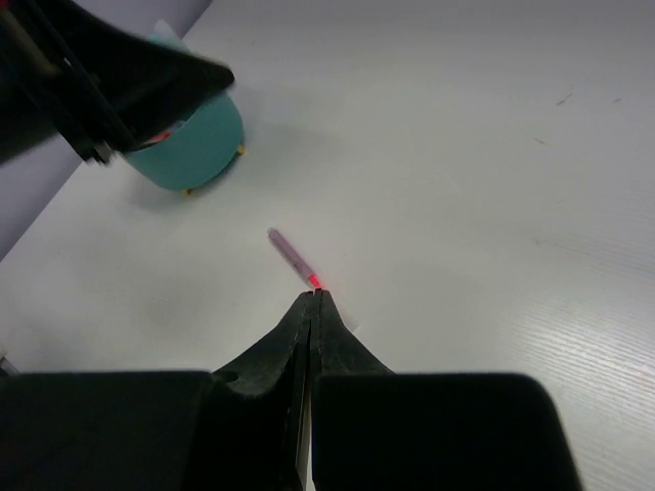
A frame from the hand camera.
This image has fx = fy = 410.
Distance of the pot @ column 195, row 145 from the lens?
approx. 0.450 meters
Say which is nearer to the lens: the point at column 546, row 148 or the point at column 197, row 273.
the point at column 546, row 148
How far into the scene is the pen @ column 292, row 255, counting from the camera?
approx. 0.409 meters
